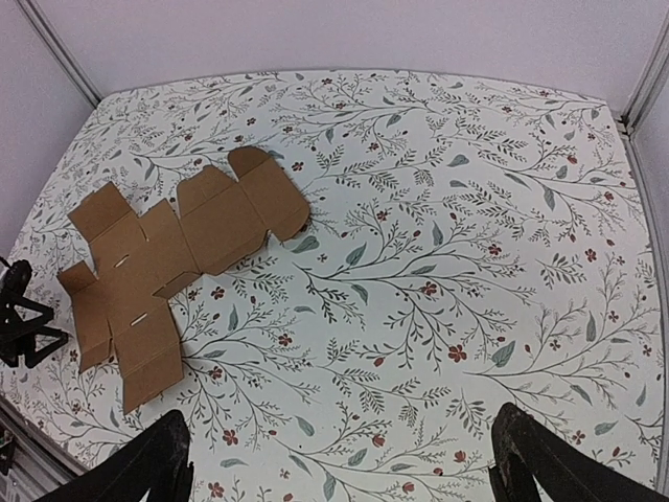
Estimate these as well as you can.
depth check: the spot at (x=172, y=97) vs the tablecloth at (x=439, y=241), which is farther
the spot at (x=172, y=97)
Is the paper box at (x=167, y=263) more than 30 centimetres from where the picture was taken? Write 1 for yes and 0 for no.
1
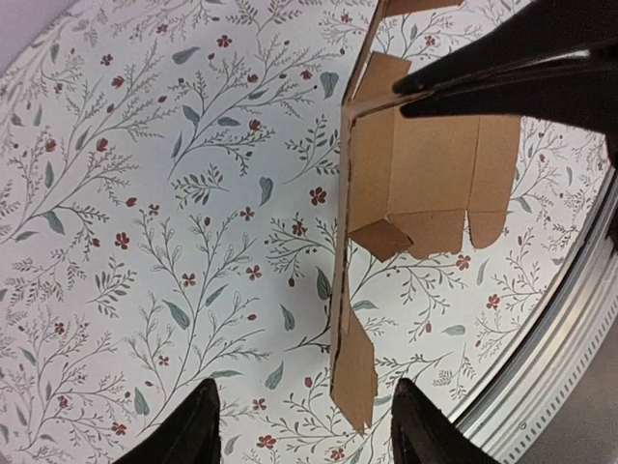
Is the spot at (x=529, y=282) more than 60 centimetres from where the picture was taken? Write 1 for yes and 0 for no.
0
